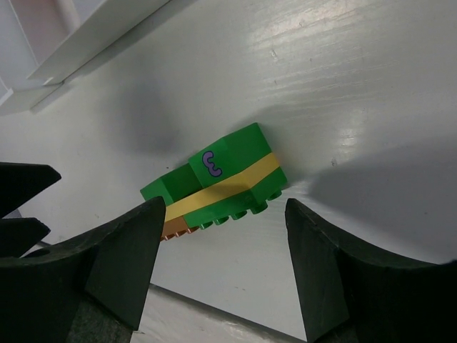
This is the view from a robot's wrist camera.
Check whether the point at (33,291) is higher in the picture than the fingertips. No.
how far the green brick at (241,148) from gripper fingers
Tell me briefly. 3.1 cm.
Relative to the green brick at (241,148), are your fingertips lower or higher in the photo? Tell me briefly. The fingertips are lower in the photo.
